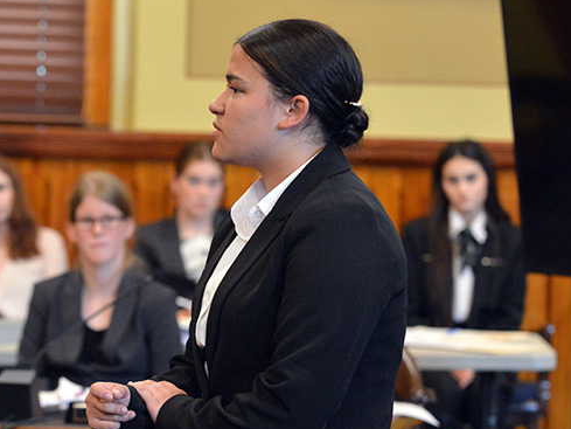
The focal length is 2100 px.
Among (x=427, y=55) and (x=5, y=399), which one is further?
(x=427, y=55)

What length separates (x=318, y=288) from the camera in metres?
3.05

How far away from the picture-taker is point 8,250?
9.02m

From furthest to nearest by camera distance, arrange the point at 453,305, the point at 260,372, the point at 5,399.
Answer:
the point at 453,305 > the point at 5,399 > the point at 260,372

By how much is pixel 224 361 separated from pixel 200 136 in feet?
20.4

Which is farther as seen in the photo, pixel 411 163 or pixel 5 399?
pixel 411 163

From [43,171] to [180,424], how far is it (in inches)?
251

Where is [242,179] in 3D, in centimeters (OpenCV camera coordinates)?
(-20, -16, 961)

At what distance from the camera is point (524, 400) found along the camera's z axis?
28.2 feet

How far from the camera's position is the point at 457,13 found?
9.52 metres

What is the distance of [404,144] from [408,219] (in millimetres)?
419

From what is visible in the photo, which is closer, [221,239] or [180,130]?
[221,239]

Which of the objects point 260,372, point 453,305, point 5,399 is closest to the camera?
point 260,372

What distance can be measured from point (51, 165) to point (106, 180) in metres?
2.43

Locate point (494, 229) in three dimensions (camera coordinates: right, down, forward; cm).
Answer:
(90, 6, 904)

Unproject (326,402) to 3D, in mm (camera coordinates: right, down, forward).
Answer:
(59, 272, 3053)

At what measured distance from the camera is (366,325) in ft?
10.2

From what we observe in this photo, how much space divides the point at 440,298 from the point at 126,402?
572cm

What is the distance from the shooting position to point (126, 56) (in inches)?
383

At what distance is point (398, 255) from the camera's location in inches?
126

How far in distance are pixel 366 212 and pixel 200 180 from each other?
5692 mm

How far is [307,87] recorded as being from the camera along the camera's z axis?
328cm

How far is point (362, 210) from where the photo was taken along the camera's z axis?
3.17 metres
